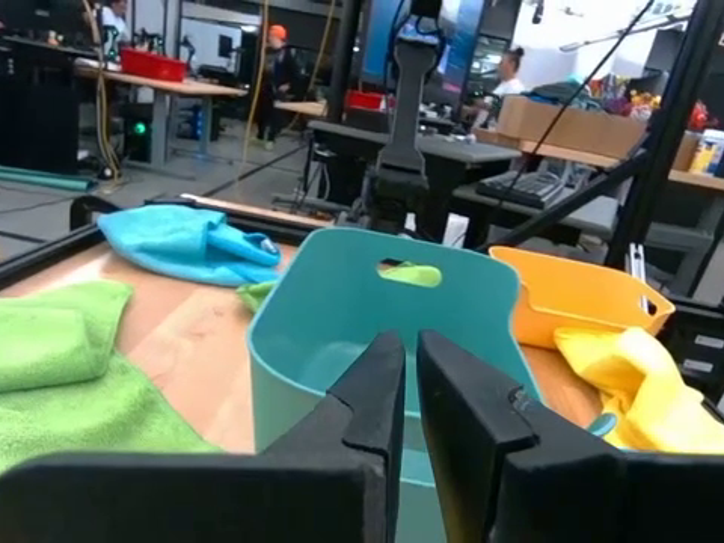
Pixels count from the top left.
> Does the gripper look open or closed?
It looks nearly closed, with only a narrow gap between the fingertips.
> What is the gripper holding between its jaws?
Nothing that can be seen.
> What depth does the camera see the teal basket at pixel (x=332, y=323) at?
18.4 inches
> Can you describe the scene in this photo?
A wooden table holds a teal bin, an orange bin, and green, blue and yellow cloths, with dark gripper jaws in the foreground. Behind it is a busy workshop or lab with another robot arm, desks, a keyboard, red bins and a few people.
> Could you estimate how far the spot at (x=414, y=125) is from the camera?
30.1 inches
